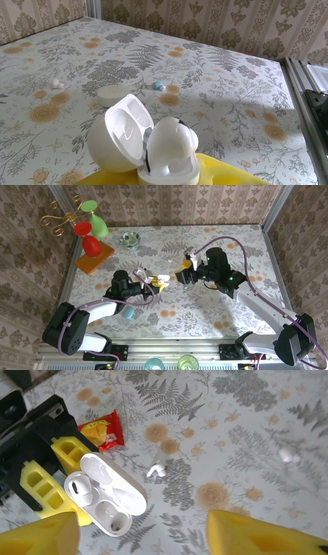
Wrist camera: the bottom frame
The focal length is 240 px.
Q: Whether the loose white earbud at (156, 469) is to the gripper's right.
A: yep
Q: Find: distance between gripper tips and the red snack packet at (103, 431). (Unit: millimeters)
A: 349 mm
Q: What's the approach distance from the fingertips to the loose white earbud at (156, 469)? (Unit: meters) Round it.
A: 0.24 m
